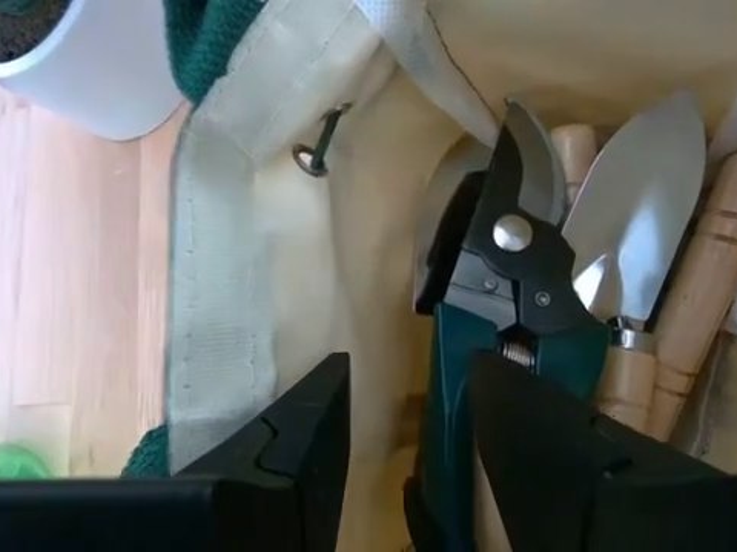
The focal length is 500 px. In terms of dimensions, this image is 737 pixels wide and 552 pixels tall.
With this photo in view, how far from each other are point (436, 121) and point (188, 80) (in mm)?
73

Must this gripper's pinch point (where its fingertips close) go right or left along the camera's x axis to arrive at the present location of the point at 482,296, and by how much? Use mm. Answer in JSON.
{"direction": "right", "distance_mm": 23}

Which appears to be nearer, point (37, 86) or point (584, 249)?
point (584, 249)

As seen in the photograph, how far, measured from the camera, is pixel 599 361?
0.137m

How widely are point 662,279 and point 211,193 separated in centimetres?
12.6

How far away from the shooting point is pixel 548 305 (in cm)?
13.4

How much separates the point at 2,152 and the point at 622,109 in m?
0.363

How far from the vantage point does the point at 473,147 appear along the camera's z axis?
15.2 centimetres

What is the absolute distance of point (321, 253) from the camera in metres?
0.111

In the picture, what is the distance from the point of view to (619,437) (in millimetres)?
67

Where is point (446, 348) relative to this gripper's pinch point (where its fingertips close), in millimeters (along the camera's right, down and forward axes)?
(13, -1, 23)

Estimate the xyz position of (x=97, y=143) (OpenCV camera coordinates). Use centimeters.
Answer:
(-16.3, -8.0, 29.4)

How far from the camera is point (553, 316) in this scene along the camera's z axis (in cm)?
13.4

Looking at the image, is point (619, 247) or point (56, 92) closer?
point (619, 247)

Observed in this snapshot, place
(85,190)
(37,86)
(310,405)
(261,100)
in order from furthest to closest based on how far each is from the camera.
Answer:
(85,190), (37,86), (261,100), (310,405)

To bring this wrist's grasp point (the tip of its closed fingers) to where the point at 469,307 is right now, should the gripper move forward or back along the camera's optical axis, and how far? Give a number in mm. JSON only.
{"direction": "forward", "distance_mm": 27}

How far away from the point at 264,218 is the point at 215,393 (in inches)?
1.44

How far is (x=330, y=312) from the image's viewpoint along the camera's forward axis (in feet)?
0.369

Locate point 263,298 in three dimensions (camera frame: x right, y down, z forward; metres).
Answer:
(-0.021, 0.004, 0.097)

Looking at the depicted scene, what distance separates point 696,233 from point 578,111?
2.03 inches

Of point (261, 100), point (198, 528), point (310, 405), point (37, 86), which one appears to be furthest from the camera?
point (37, 86)

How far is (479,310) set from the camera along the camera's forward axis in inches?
5.36

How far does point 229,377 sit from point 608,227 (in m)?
0.112

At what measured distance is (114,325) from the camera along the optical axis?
0.269 m

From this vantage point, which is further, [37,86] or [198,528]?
[37,86]

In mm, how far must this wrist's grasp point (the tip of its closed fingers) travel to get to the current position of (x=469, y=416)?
33

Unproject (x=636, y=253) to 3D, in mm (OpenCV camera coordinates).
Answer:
(76, -6, 143)
